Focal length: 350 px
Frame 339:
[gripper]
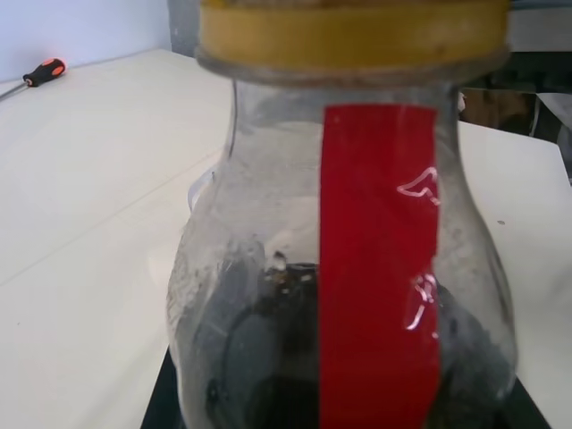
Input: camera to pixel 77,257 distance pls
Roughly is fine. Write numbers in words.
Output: twenty-seven centimetres
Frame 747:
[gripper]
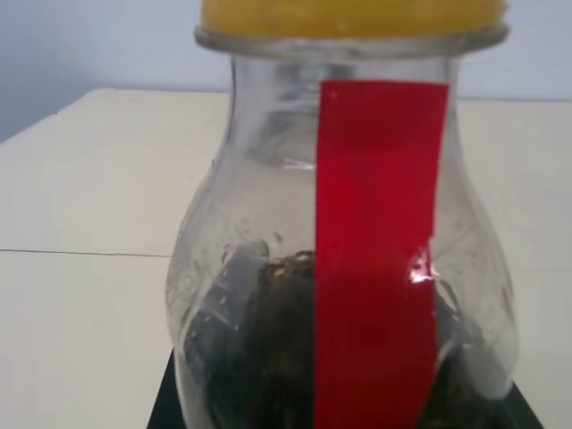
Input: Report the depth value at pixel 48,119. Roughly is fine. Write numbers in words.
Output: forty-five centimetres
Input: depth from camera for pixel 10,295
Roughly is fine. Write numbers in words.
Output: twenty-one centimetres
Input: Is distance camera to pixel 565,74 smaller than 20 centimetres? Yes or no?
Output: no
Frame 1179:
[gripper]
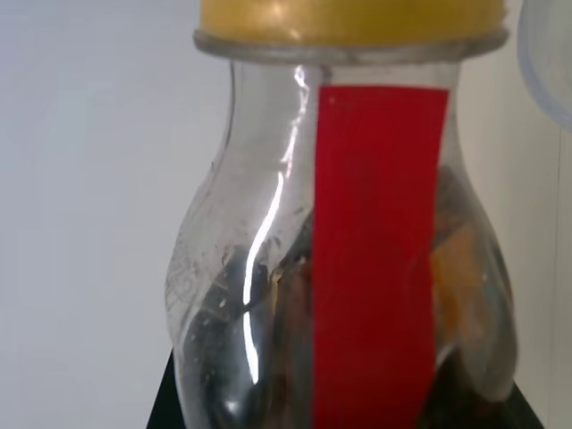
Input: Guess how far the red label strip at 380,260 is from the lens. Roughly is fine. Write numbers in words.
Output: twelve centimetres
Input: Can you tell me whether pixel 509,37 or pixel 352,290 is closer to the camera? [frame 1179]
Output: pixel 352,290
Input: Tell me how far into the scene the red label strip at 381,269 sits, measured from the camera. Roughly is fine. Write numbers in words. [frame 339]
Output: six centimetres
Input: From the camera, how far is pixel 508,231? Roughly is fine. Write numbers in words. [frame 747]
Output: twenty-seven centimetres
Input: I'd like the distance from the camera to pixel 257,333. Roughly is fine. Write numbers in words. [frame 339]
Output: six centimetres
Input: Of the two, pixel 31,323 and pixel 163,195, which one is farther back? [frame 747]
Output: pixel 163,195
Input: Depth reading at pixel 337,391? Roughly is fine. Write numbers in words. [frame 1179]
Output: six centimetres
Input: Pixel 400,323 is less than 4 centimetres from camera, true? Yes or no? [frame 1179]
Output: no
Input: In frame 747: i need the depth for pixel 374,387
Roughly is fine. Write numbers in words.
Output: six centimetres
